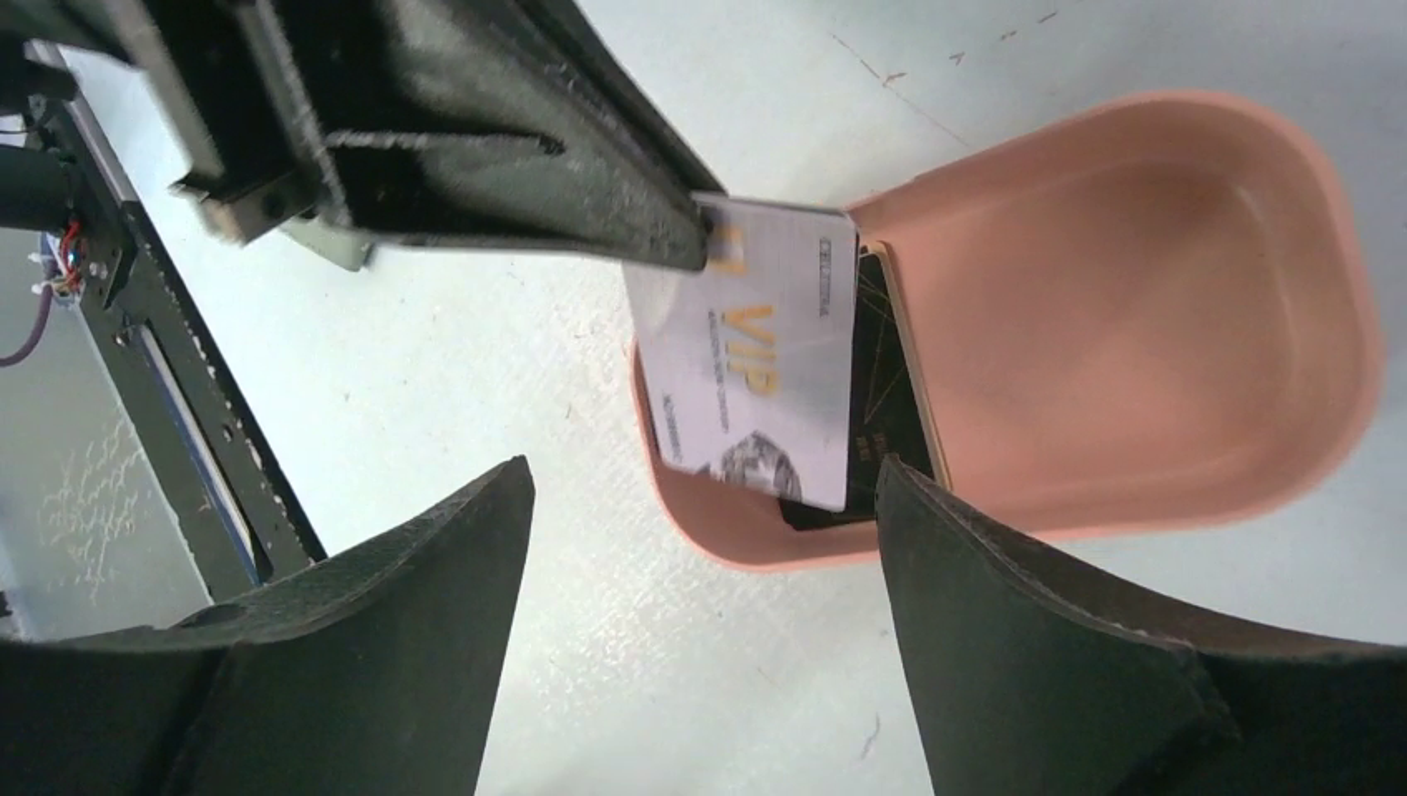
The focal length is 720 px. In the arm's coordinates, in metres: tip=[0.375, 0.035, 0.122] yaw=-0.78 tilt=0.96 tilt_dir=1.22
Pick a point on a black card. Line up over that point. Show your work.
Black card: pixel (888, 398)
Spot straight below the gripper: (771, 460)
Error right in the picture ≈ 0.009 m
Error up in the picture ≈ 0.013 m
Picture right, in the arm's axes = (cos(yaw), sin(yaw)) = (cos(-0.78), sin(-0.78)) = (0.711, -0.703)
Picture up, in the arm's axes = (-sin(yaw), cos(yaw)) = (0.703, 0.711)
Move = error right × picture right + error up × picture up = 0.009 × (0.711, -0.703) + 0.013 × (0.703, 0.711) = (0.016, 0.003) m
New position = tip + move = (0.375, 0.035) + (0.016, 0.003) = (0.391, 0.038) m
Distance to move = √(0.016² + 0.003²) = 0.016 m
Lined up already (within 0.02 m)? 0.016 < 0.02, so yes
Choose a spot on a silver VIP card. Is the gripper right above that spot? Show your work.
Silver VIP card: pixel (755, 373)
Spot straight below the gripper: (771, 460)
Error right in the picture ≈ 0.002 m
Error up in the picture ≈ 0.022 m
Picture right, in the arm's axes = (cos(yaw), sin(yaw)) = (cos(-0.78), sin(-0.78)) = (0.711, -0.703)
Picture up, in the arm's axes = (-sin(yaw), cos(yaw)) = (0.703, 0.711)
Move = error right × picture right + error up × picture up = 0.002 × (0.711, -0.703) + 0.022 × (0.703, 0.711) = (0.017, 0.014) m
New position = tip + move = (0.375, 0.035) + (0.017, 0.014) = (0.392, 0.049) m
Distance to move = √(0.017² + 0.014²) = 0.022 m
Lined up (within 0.02 m)? 0.022 ≥ 0.02, so no
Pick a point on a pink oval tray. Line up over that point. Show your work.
Pink oval tray: pixel (1344, 249)
Spot straight below the gripper: (771, 460)
Error right in the picture ≈ 0.115 m
Error up in the picture ≈ 0.047 m
Picture right, in the arm's axes = (cos(yaw), sin(yaw)) = (cos(-0.78), sin(-0.78)) = (0.711, -0.703)
Picture up, in the arm's axes = (-sin(yaw), cos(yaw)) = (0.703, 0.711)
Move = error right × picture right + error up × picture up = 0.115 × (0.711, -0.703) + 0.047 × (0.703, 0.711) = (0.115, -0.047) m
New position = tip + move = (0.375, 0.035) + (0.115, -0.047) = (0.490, -0.012) m
Distance to move = √(0.115² + (-0.047)²) = 0.124 m
Lined up already (within 0.02 m)? 0.124 ≥ 0.02, so no
